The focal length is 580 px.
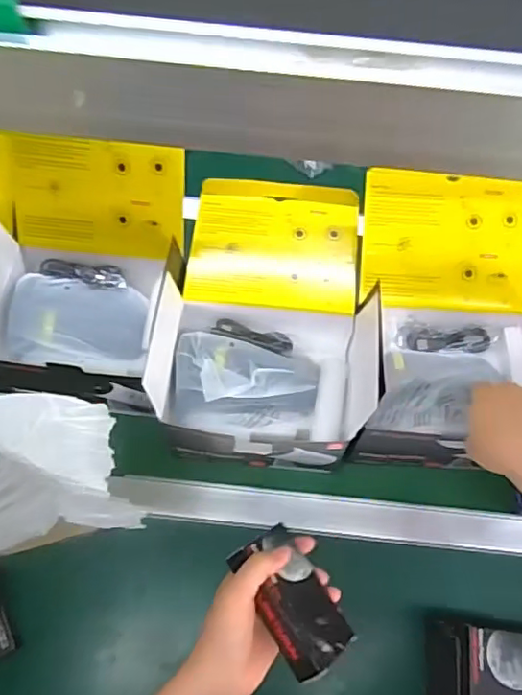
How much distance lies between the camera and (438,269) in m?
0.677

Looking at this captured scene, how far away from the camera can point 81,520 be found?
0.491 meters

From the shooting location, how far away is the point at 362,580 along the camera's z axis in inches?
31.31

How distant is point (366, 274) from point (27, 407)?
16.33 inches

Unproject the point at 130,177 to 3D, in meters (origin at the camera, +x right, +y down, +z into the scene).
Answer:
(-0.148, -0.192, 0.653)

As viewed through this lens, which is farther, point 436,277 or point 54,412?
point 436,277

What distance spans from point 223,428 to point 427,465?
0.264 meters

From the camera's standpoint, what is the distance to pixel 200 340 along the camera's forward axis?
65.9 cm

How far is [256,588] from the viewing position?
1.412 feet

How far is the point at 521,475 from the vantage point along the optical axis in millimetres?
465

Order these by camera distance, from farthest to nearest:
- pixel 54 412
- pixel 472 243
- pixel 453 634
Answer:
pixel 472 243 → pixel 453 634 → pixel 54 412

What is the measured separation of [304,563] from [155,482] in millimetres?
288

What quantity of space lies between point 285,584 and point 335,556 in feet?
1.281

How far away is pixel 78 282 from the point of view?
70.3 cm

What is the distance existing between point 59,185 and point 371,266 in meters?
0.368

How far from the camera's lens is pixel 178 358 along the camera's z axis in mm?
653

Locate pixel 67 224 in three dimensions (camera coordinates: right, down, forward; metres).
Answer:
(-0.226, -0.144, 0.677)

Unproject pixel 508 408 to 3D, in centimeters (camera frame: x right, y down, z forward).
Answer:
(22.0, 5.4, 51.0)

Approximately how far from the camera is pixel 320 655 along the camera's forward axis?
42.2 cm

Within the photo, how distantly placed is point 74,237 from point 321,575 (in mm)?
468

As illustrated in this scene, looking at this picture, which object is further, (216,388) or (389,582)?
(389,582)

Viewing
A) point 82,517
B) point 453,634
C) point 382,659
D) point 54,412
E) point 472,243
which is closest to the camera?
point 54,412

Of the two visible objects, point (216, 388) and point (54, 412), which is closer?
point (54, 412)
